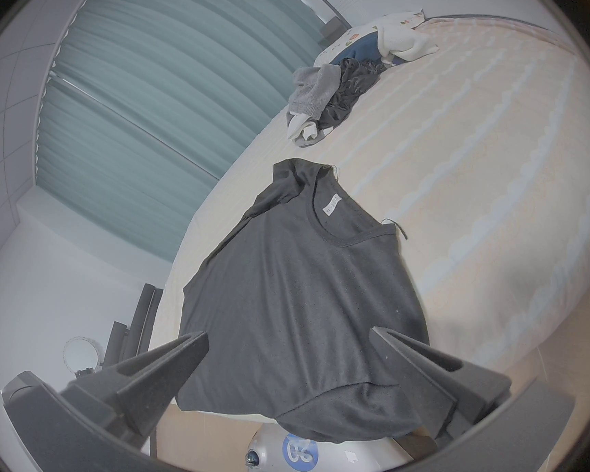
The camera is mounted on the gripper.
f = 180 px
> Find the distance between the surface at (301,307) and the camera. In cm, please.
approx. 20.0 centimetres
> How far away does the surface at (334,245) sit from the point where this was shot, in cm?
approx. 21.5 centimetres
> what depth is the surface at (276,244) at
In cm, please.
approx. 30.1 centimetres
> How much distance separates the camera from the surface at (303,208), in cm?
approx. 30.1 centimetres
> distance from camera to the surface at (147,254), in cm?
approx. 212.8 centimetres
